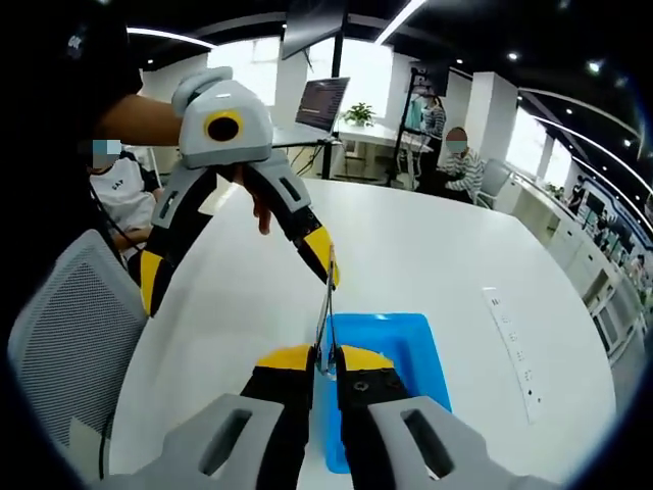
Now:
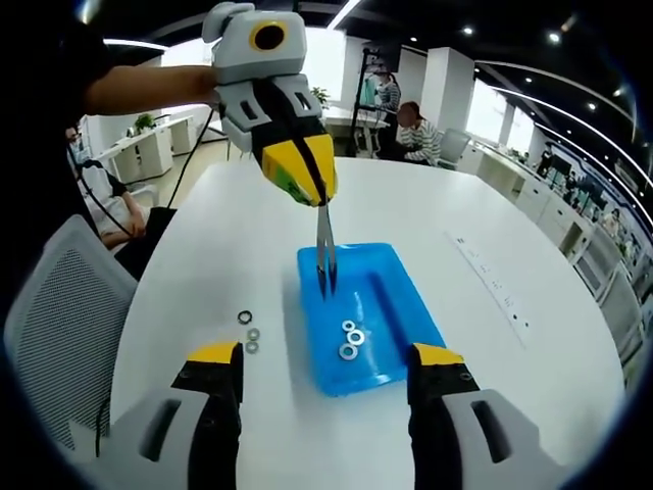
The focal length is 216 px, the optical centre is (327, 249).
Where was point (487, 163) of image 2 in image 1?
[524, 198]
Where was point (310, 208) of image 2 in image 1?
[346, 250]
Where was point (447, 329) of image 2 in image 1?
[460, 401]
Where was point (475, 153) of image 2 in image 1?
[514, 187]
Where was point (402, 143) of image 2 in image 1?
[445, 170]
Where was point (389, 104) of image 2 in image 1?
[434, 129]
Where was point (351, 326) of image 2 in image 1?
hidden
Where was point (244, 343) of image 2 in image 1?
hidden
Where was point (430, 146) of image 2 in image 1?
[472, 176]
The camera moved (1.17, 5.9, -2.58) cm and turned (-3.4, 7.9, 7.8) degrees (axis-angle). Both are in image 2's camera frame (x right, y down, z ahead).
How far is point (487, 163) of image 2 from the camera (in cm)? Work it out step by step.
Match in image 1: (524, 198)
Lens distortion: too large to triangulate
Depth by eye ≈ 216.5 cm
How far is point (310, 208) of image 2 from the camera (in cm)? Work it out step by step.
Match in image 1: (346, 250)
Lens distortion: small
With the camera's turn undone = (346, 250) rotated by (3.4, -7.9, -7.8) degrees = (315, 237)
Shift in y = 237 − 208 = 29 px
Pixels from centre = 237 − 249 = -12 px
Depth = (focal length × move down − pixels from centre × move ahead) / shift = (216 × 5.9 − (-12) × (-2.58)) / 29 = (1274.4 − 30.96) / 29 = 1243.44 / 29 = 42.9 cm
